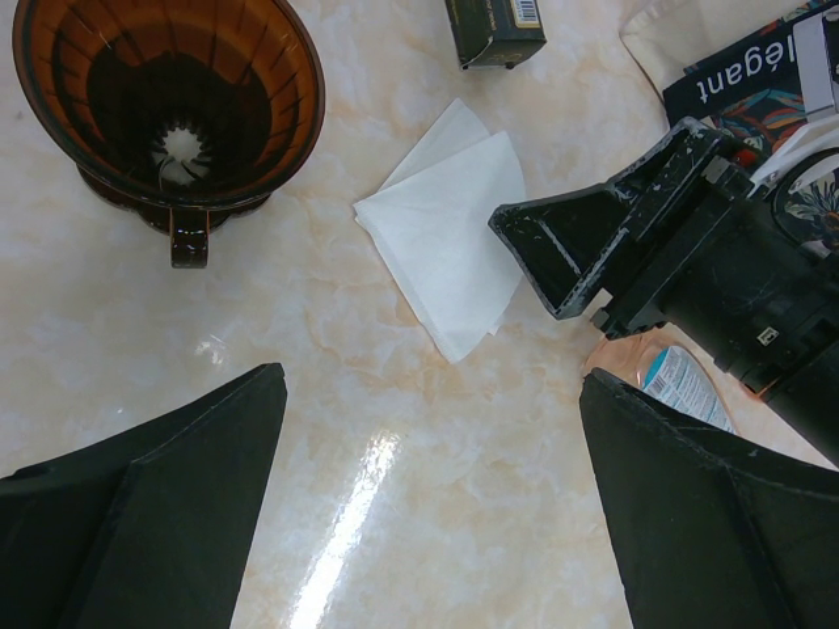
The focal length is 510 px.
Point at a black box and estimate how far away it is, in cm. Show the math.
Location: (500, 33)
Edge pixels: (454, 34), (544, 34)
Apparent size = 544 − 454 = 90 px
True size ≈ 5.9 cm
Depth = focal length × true size / apparent size = 510 × 5.9 / 90 = 33.4 cm
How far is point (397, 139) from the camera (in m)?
0.320
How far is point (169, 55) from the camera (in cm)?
23.0
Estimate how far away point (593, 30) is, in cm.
40.2
